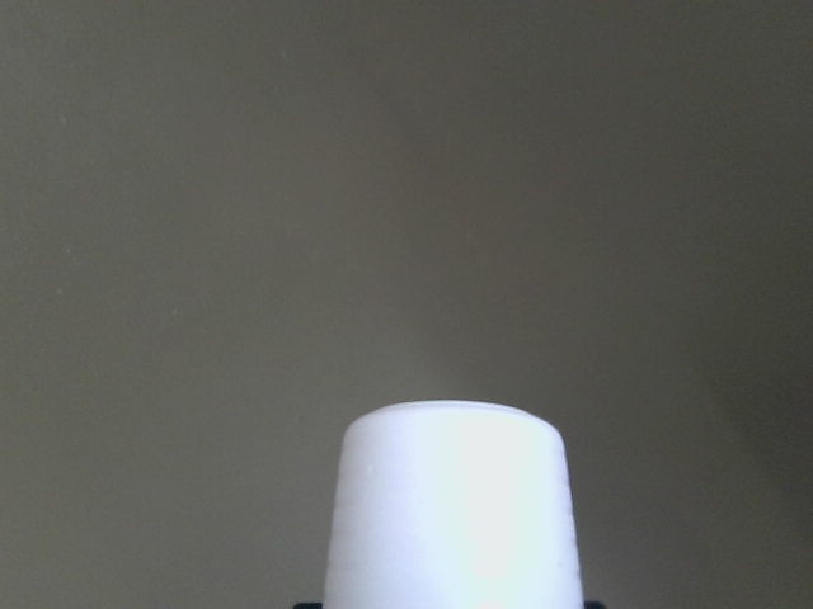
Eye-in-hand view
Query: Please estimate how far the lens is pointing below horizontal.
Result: Approximately 63 degrees.
